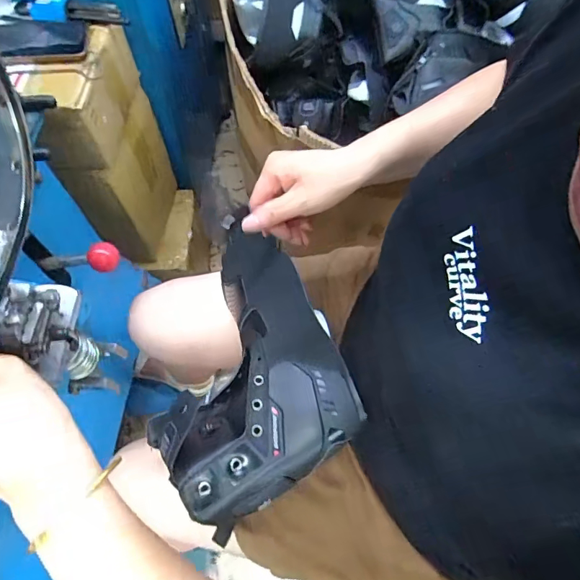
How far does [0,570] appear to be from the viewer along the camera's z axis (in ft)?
1.653

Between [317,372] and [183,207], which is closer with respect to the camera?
[317,372]

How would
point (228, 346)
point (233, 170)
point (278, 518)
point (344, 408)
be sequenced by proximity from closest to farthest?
point (344, 408), point (278, 518), point (228, 346), point (233, 170)

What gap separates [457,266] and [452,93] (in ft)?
0.844

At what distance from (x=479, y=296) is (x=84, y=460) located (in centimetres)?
24.7

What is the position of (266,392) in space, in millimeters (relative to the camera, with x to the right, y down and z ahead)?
(-21, 92, 391)

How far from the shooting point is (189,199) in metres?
1.043

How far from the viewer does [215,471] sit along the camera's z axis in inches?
13.81

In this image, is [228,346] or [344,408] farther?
[228,346]

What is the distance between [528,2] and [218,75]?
34.71 inches

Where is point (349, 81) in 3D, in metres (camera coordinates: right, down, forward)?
(0.124, -0.433, 0.893)

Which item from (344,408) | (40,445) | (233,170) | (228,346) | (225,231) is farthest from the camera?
(233,170)

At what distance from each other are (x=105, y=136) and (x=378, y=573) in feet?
2.226

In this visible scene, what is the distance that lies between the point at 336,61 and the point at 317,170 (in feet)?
1.969

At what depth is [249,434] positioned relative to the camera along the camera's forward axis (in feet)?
1.208

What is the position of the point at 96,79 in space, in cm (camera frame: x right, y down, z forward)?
(-27.3, -29.8, 61.4)

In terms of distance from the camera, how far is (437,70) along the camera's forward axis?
0.712m

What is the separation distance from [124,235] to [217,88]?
689mm

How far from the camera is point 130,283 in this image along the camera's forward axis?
0.759 m

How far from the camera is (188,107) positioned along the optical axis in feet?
4.260

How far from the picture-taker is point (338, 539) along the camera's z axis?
0.427 metres

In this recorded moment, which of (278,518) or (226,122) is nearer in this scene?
(278,518)

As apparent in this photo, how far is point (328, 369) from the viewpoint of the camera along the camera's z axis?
394 mm
